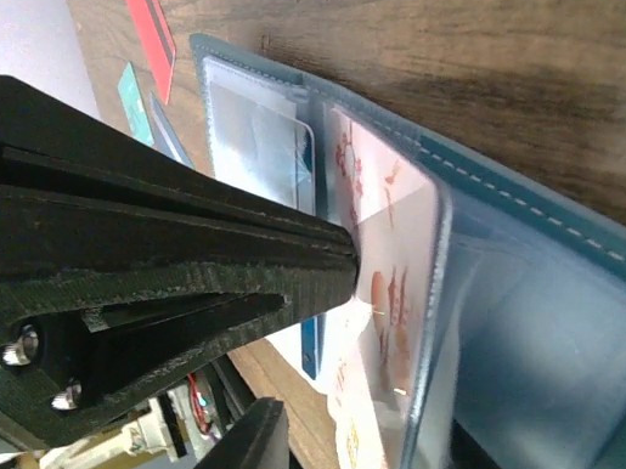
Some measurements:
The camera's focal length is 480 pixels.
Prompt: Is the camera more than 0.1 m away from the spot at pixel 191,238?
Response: no

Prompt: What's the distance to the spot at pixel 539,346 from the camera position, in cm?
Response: 6.7

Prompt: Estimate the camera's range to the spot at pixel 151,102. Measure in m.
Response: 0.298

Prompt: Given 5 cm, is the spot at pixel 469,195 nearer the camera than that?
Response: no

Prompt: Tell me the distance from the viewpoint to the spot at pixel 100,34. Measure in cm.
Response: 40.4

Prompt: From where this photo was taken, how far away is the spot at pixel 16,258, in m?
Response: 0.071

